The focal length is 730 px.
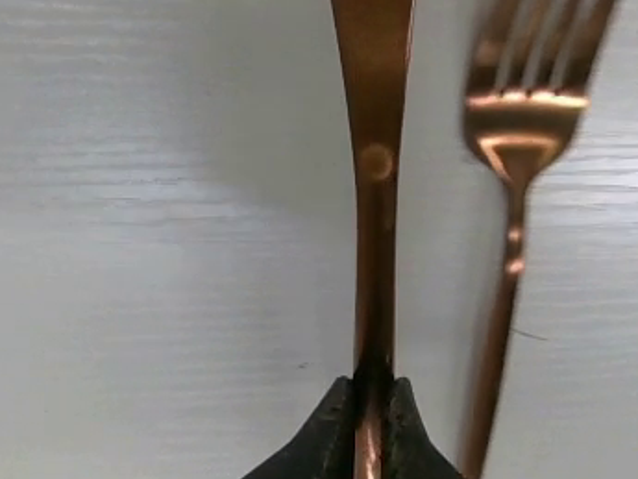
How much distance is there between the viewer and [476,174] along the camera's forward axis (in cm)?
16.2

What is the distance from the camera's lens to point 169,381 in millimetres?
188

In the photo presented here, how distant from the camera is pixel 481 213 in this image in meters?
0.17

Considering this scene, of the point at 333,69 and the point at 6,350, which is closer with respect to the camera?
the point at 333,69

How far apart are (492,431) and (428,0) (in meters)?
0.12

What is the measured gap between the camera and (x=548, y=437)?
0.21 meters

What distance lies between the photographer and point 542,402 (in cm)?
20.5

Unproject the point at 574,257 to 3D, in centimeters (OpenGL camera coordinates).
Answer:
(6.4, -0.4, -17.7)

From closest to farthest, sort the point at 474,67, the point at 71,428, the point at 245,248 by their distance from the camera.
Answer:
the point at 474,67 < the point at 245,248 < the point at 71,428

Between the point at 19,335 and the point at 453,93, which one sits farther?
the point at 19,335

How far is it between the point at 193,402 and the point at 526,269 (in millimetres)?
93

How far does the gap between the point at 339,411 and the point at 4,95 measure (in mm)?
88

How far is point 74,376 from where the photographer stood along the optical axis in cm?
18.5

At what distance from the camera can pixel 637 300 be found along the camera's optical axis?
18.6cm

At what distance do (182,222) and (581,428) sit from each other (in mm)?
135

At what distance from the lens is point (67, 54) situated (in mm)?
144

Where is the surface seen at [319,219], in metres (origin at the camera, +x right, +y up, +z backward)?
(0.000, 0.004, -0.166)

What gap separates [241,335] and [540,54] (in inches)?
3.75

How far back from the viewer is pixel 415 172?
0.16 m

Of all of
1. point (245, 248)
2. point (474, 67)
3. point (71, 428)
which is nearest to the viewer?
point (474, 67)

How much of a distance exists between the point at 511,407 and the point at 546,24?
111 mm

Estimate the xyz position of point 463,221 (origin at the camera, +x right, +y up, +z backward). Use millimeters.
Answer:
(34, 4, -169)
